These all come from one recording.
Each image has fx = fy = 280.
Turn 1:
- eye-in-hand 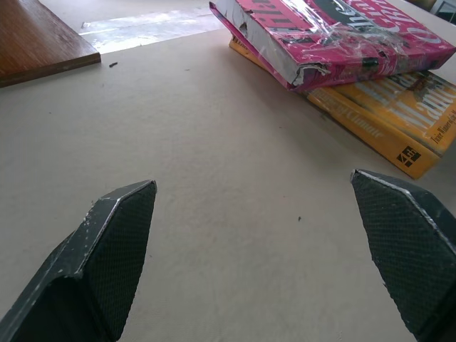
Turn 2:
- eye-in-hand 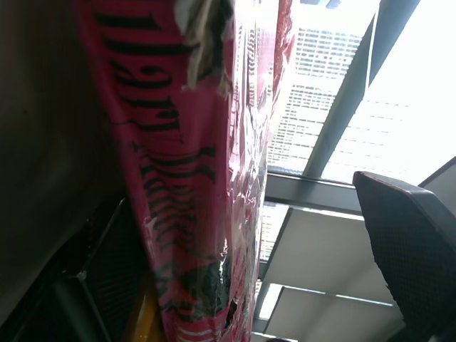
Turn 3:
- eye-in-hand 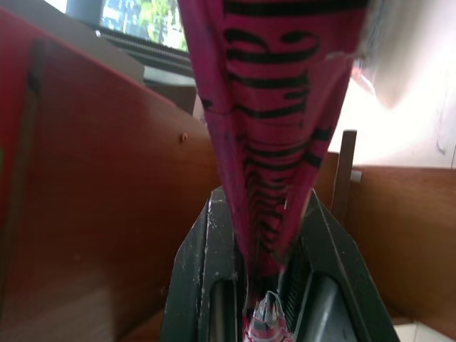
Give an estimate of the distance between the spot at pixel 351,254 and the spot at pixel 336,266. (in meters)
Roughly 0.005 m.
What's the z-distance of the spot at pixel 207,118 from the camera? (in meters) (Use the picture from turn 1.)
Roughly 0.206 m.
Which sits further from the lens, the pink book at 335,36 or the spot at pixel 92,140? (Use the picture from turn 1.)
The pink book at 335,36.
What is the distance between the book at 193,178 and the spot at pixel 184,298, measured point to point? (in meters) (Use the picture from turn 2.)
Roughly 0.030 m.
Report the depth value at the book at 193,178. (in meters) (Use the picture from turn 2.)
Roughly 0.057 m.
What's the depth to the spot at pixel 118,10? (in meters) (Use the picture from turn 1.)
Roughly 0.290 m.
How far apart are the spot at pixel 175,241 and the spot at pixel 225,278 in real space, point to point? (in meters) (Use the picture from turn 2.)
Roughly 0.016 m.
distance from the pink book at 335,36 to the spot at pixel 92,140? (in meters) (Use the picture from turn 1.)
Roughly 0.213 m.
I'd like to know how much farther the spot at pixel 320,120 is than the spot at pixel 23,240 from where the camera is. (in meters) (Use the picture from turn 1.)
Roughly 0.120 m.
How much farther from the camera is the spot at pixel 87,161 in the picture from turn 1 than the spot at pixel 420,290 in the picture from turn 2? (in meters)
0.091 m.
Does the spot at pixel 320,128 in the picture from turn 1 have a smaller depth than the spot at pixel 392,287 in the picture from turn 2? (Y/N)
N.
